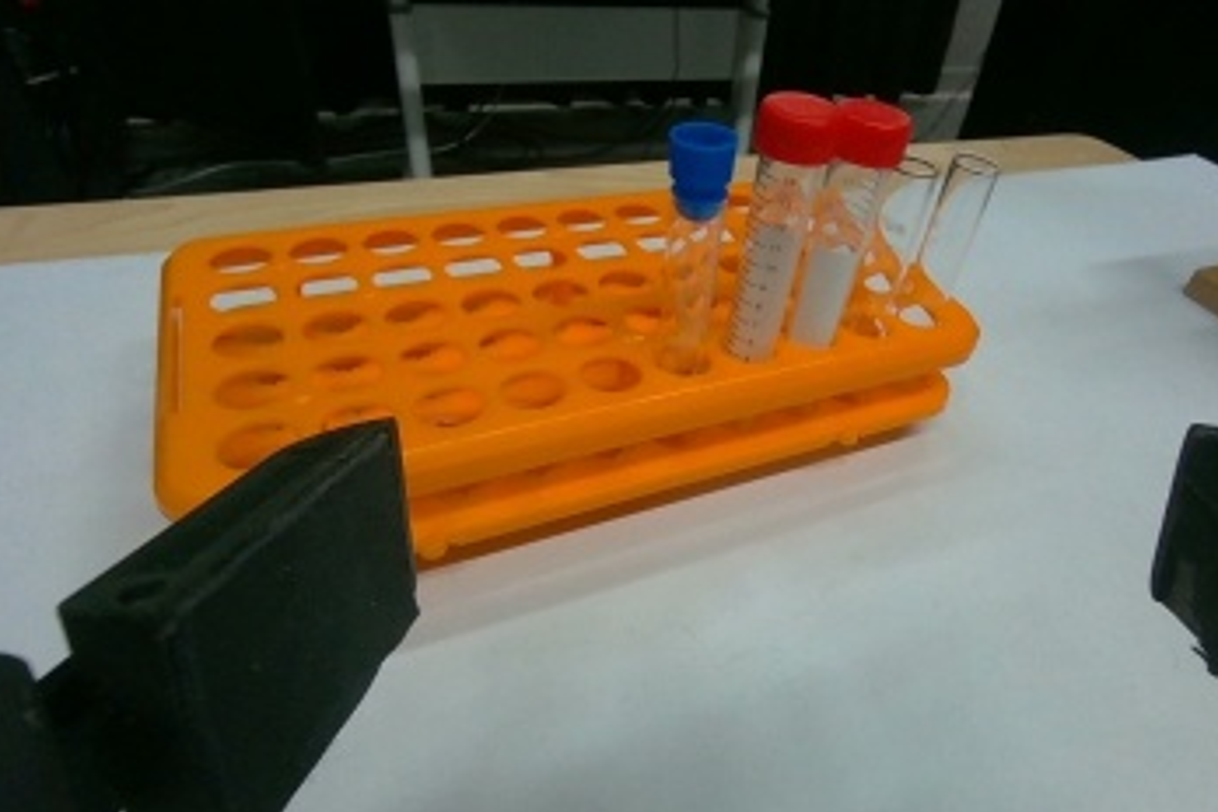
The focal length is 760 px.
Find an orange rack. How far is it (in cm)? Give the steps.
Position in the image: (467, 323)
Endpoints: (159, 415), (973, 334)
Size in the image = √((973 − 159)² + (415 − 334)²) = 818 px
Actual size ≈ 24.0 cm
Distance = focal length × actual size / size in the image = 760 × 24.0 / 818 = 22.3 cm
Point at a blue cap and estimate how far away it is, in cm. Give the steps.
Position in the image: (701, 141)
Endpoints: (703, 124), (703, 218)
Size in the image = 218 − 124 = 94 px
Actual size ≈ 2.3 cm
Distance = focal length × actual size / size in the image = 760 × 2.3 / 94 = 18.6 cm
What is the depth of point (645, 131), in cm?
208.5
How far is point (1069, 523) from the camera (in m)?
0.263
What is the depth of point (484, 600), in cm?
21.2
